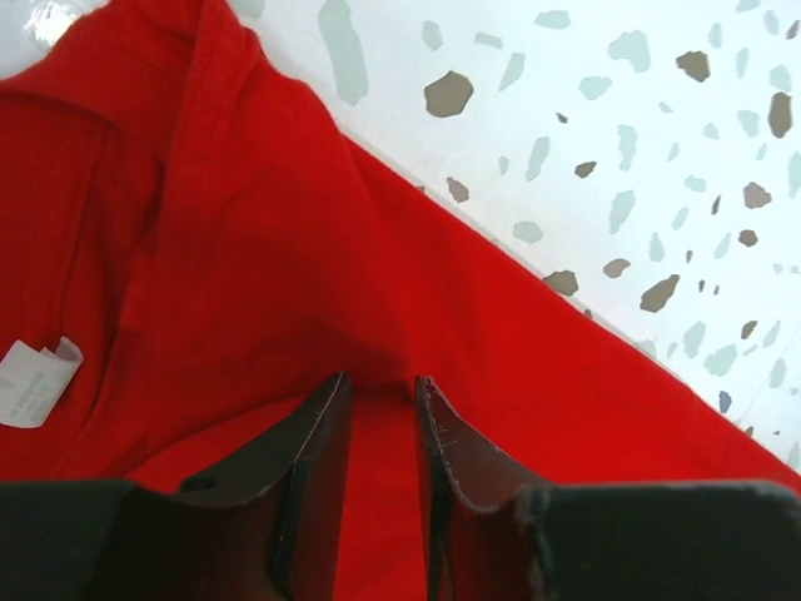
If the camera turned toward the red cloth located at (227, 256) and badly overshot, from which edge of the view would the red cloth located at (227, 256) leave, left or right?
right
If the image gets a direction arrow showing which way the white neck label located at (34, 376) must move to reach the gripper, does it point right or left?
right
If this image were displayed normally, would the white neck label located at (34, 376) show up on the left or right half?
left
